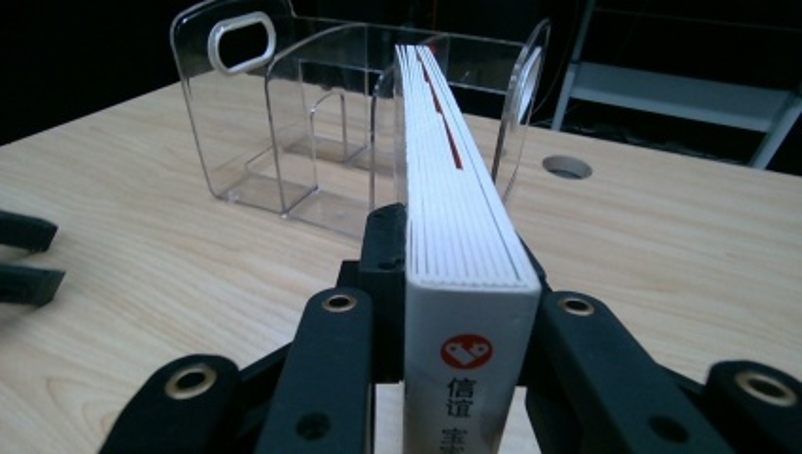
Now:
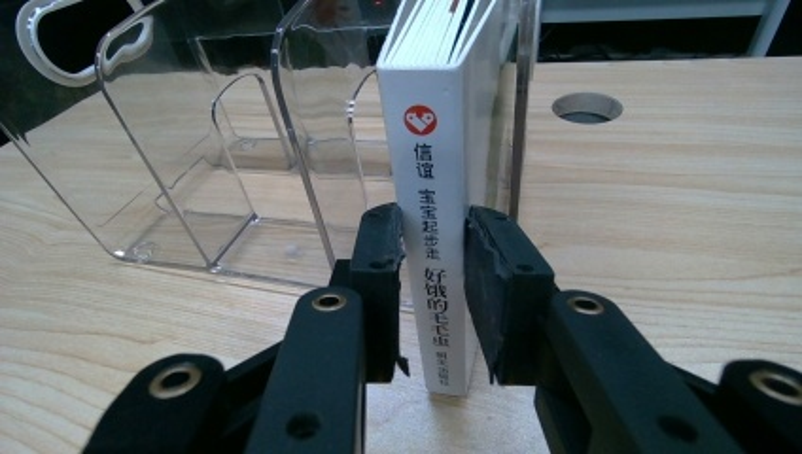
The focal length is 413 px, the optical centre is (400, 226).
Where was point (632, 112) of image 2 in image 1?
[598, 177]
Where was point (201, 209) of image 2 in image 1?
[289, 172]
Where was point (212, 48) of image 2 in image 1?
[316, 69]
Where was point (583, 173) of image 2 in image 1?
[550, 208]
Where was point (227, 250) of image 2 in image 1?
[295, 206]
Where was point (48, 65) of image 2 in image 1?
[217, 61]
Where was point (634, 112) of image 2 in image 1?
[599, 177]
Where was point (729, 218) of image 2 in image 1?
[636, 253]
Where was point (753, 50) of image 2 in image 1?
[755, 161]
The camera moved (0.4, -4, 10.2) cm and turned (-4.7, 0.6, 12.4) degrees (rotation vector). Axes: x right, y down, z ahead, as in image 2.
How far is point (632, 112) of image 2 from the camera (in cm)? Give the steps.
Match in image 1: (598, 177)
Lens distortion: small
With the camera's turn undone = (598, 177) rotated by (4.7, -0.6, -12.4) degrees = (577, 101)
Parallax in x = 577 - 632 = -55 px
Pixels from centre = 577 - 400 = 177 px
Depth = (focal length * move right - pixels from centre * move ahead) / parallax = (413 * 0.4 - 177 * 10.2) / (-55) = (165.2 - 1805.4) / (-55) = -1640.2 / (-55) = 29.8 cm
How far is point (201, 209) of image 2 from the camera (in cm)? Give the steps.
Match in image 1: (289, 172)
Lens distortion: small
With the camera's turn undone = (289, 172) rotated by (4.7, -0.6, -12.4) degrees = (270, 163)
Parallax in x = 270 - 201 = 69 px
Pixels from centre = 270 - 400 = -130 px
Depth = (focal length * move right - pixels from centre * move ahead) / parallax = (413 * 0.4 - (-130) * 10.2) / 69 = (165.2 - (-1326)) / 69 = 1491.2 / 69 = 21.6 cm
